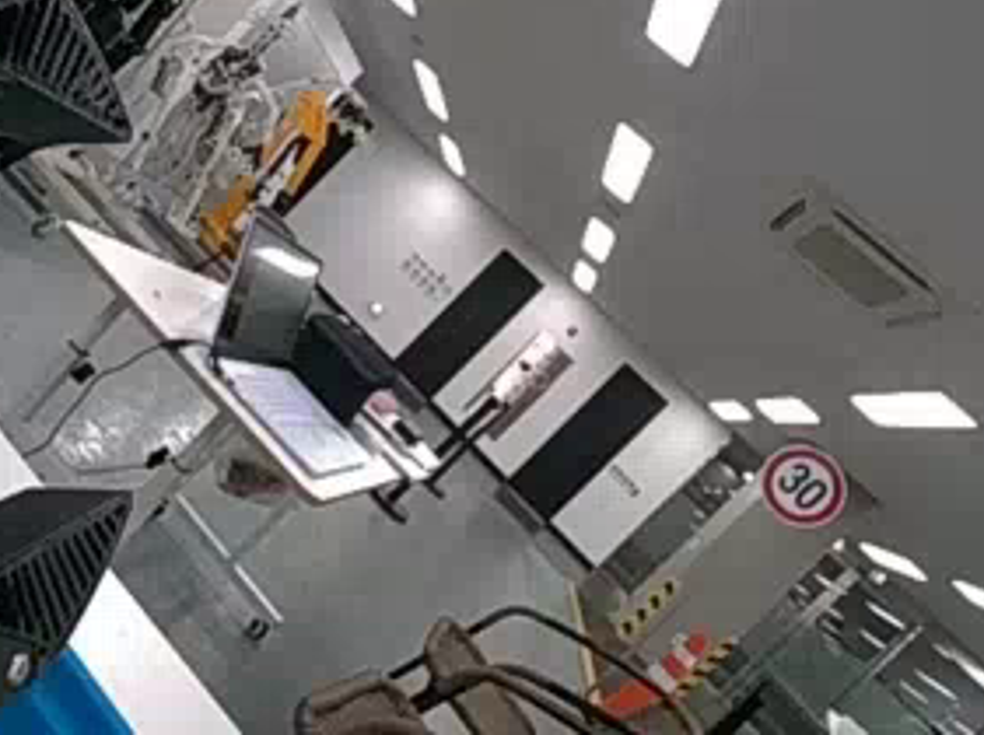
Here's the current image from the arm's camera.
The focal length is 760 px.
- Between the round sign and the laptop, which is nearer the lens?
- The laptop.
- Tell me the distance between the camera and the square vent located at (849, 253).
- 3.78 m.
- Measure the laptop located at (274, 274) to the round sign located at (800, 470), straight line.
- 4.08 m.
